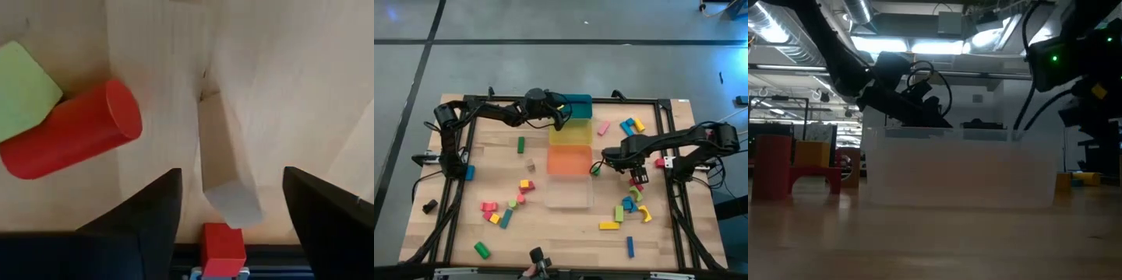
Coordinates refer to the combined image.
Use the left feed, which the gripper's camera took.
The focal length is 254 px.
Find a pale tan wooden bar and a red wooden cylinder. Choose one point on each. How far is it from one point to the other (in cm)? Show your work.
Pale tan wooden bar: at (224, 165), depth ≈ 9.0 cm
Red wooden cylinder: at (71, 129), depth ≈ 10.7 cm
Gap across the image ≈ 6.5 cm
Depth gap = 10.7 − 9.0 = 1.7 cm
Straight-line distance = √(gap across the image² + depth gap²) = √(6.5² + 1.7²) = 6.7 cm
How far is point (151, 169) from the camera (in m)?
0.162
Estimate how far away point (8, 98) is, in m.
0.096
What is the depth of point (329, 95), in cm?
13.7
